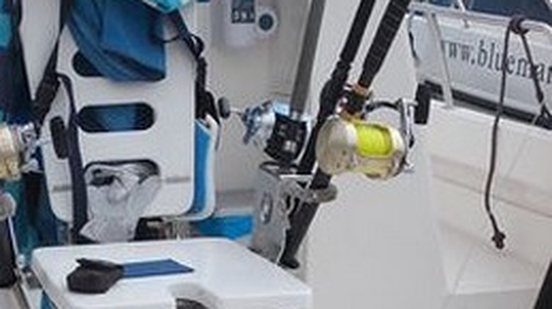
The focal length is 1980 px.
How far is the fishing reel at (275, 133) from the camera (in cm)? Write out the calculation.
Opposite edges: (242, 131), (310, 131)
True span ≈ 13.6 cm
Apparent span = 310 - 242 = 68 px
Depth = focal length × true span / apparent span = 1980 × 13.6 / 68 = 396.0 cm
